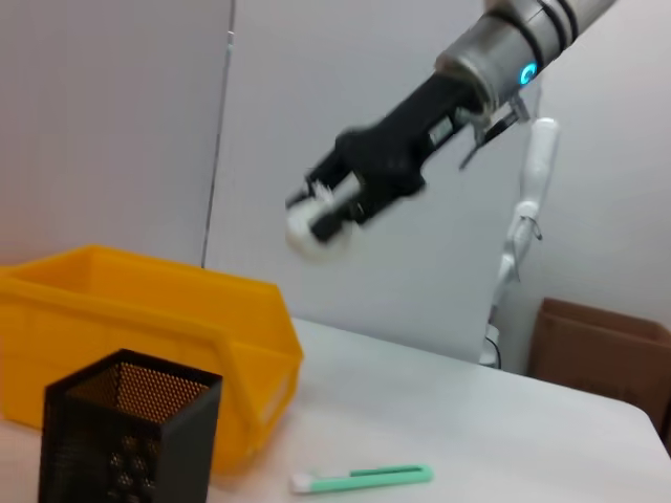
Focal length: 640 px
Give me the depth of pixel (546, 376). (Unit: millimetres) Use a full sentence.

The depth of pixel (546, 376) is 2519 mm.

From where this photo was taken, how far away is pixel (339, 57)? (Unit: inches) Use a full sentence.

Pixel (339, 57) has a depth from the camera of 32.3 in.

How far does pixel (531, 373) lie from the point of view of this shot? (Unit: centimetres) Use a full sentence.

Looking through the camera, pixel (531, 373) is about 262.1 cm away.

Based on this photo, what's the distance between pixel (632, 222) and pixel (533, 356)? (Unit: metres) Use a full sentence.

Measured point to point, pixel (632, 222) and pixel (533, 356) are 0.666 m apart.

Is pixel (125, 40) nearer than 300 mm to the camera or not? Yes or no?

no

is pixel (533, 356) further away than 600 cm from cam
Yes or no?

no

